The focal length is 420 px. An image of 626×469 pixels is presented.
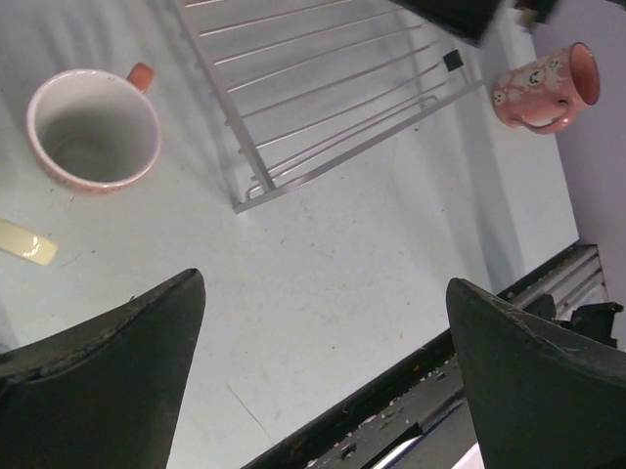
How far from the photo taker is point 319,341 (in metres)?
0.415

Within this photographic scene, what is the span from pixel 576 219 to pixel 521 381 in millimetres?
825

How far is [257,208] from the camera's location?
39.2cm

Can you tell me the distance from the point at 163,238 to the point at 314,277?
0.149m

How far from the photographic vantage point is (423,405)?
48.2 centimetres

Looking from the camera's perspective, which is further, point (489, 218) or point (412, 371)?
point (489, 218)

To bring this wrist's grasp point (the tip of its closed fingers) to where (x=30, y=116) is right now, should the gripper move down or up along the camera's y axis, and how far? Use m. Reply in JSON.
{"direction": "up", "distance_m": 0.080}

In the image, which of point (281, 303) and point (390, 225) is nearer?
point (281, 303)

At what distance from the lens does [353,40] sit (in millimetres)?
480

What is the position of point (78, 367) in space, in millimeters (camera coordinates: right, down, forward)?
(-42, 24, 77)

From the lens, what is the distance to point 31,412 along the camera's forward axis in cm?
6.6

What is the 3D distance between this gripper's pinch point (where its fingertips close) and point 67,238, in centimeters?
23.8

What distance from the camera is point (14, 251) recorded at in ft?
0.731

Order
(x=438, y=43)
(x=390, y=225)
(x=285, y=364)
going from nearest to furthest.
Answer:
1. (x=285, y=364)
2. (x=390, y=225)
3. (x=438, y=43)

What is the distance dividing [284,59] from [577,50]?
1.352ft

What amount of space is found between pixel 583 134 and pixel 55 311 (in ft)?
2.726

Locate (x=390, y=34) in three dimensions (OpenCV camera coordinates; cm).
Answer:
(9.7, -24.7, 51.5)

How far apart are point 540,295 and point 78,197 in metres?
0.641

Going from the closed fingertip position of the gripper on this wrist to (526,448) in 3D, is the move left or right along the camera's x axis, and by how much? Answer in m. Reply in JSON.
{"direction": "right", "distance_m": 0.042}

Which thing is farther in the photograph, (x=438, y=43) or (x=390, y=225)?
(x=438, y=43)

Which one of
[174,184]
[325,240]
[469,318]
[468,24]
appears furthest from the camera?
[325,240]

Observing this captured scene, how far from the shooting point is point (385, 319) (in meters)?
0.467

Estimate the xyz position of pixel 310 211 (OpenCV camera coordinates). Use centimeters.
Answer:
(-0.2, -2.3, 42.4)

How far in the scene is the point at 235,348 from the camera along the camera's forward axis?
36.7cm

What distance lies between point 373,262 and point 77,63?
0.325 meters

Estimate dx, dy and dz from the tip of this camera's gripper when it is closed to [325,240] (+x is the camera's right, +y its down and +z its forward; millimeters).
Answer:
(9, -12, 282)

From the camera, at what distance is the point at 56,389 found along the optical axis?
0.233ft
